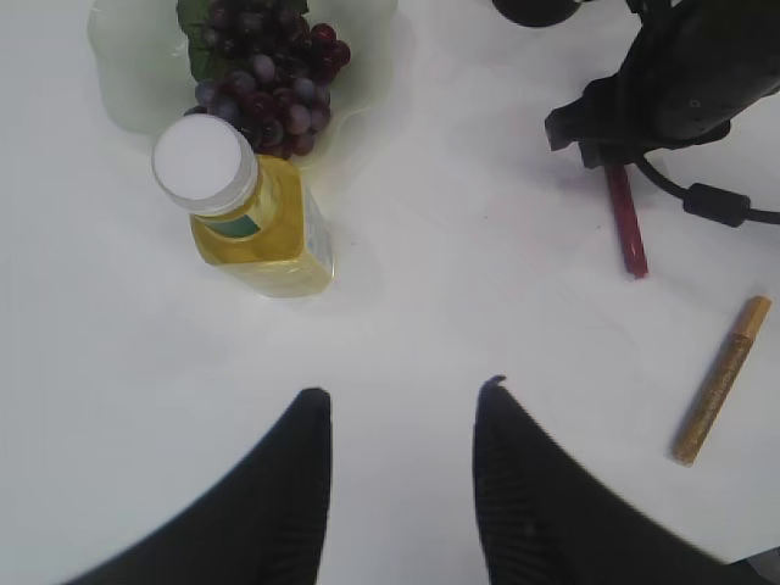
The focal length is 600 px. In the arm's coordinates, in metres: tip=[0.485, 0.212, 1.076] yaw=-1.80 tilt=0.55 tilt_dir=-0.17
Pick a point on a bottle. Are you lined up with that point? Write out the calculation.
Bottle: pixel (256, 219)
Spot straight below the gripper: (409, 396)
Offset right in the image ≈ -0.074 m
Offset up in the image ≈ 0.085 m
Image right, in the arm's axes = (cos(yaw), sin(yaw)) = (cos(-1.80), sin(-1.80)) = (-0.227, -0.974)
Image up, in the arm's axes = (-sin(yaw), cos(yaw)) = (0.974, -0.227)
Move = offset right × image right + offset up × image up = -0.074 × (-0.227, -0.974) + 0.085 × (0.974, -0.227) = (0.100, 0.053) m
Target = tip + move = (0.485, 0.212) + (0.100, 0.053) = (0.585, 0.265) m
Length of the move = √(0.100² + 0.053²) = 0.113 m
Lined up (within 0.02 m)? 0.113 ≥ 0.02, so no
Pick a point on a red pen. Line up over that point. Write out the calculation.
Red pen: pixel (618, 183)
Spot straight below the gripper: (409, 396)
Offset right in the image ≈ 0.151 m
Offset up in the image ≈ 0.155 m
Image right, in the arm's axes = (cos(yaw), sin(yaw)) = (cos(-1.80), sin(-1.80)) = (-0.227, -0.974)
Image up, in the arm's axes = (-sin(yaw), cos(yaw)) = (0.974, -0.227)
Move = offset right × image right + offset up × image up = 0.151 × (-0.227, -0.974) + 0.155 × (0.974, -0.227) = (0.117, -0.182) m
Target = tip + move = (0.485, 0.212) + (0.117, -0.182) = (0.602, 0.030) m
Length of the move = √(0.117² + (-0.182)²) = 0.216 m
Already lined up (within 0.02 m)? 0.216 ≥ 0.02, so no
